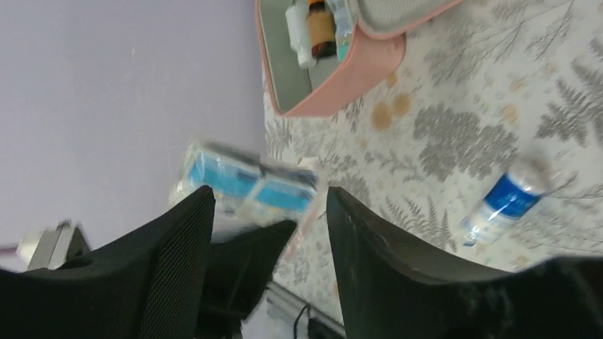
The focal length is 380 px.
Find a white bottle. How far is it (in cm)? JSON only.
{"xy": [295, 14], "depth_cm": 62.2}
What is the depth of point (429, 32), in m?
0.439
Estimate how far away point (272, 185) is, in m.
0.252
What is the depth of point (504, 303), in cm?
4.2
